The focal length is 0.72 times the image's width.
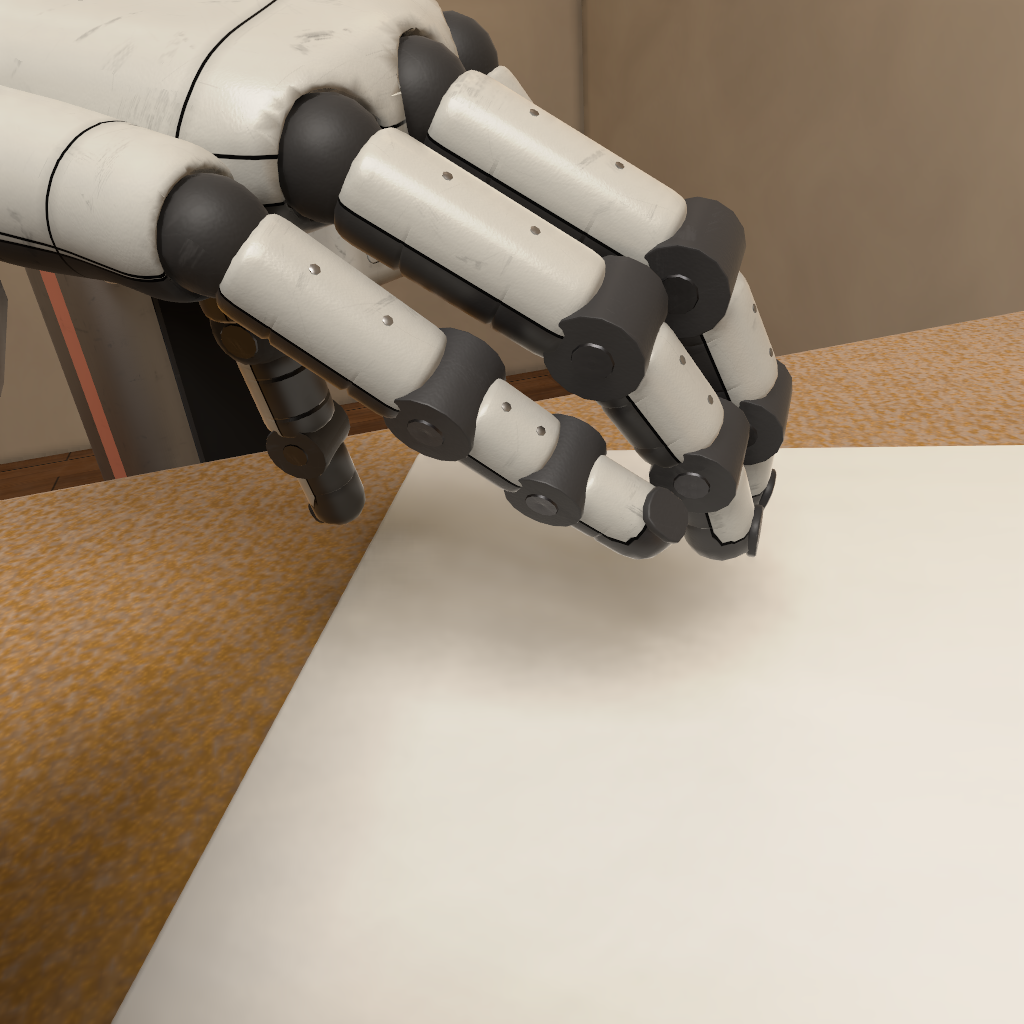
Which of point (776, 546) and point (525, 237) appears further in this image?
point (776, 546)

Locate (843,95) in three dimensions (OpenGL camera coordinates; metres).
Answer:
(0.628, 0.789, -1.421)

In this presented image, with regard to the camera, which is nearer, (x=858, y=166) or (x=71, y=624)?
(x=71, y=624)

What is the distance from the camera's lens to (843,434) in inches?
15.98

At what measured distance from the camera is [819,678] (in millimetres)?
235

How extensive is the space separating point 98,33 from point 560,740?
199mm

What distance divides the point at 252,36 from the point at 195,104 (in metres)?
0.018

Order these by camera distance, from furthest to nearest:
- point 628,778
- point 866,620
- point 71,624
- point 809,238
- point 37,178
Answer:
1. point 809,238
2. point 71,624
3. point 866,620
4. point 628,778
5. point 37,178

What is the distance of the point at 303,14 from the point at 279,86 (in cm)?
2.2

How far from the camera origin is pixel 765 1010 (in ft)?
0.501

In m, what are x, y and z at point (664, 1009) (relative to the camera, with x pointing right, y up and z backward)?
(0.031, -0.102, -0.154)

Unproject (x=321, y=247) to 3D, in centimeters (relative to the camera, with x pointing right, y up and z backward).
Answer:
(-3.5, 4.9, -13.9)

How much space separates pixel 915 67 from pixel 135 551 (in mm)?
1466

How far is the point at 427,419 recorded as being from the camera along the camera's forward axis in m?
0.146

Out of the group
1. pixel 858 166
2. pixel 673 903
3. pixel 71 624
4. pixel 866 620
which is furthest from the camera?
pixel 858 166

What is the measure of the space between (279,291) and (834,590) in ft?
0.734

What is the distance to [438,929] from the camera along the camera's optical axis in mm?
173

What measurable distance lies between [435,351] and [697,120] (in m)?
2.040

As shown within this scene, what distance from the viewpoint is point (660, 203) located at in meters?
0.158

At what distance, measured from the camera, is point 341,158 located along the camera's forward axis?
0.455ft

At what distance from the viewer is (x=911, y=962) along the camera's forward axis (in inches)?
6.26

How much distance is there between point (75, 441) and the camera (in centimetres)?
243.3

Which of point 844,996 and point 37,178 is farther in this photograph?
point 844,996
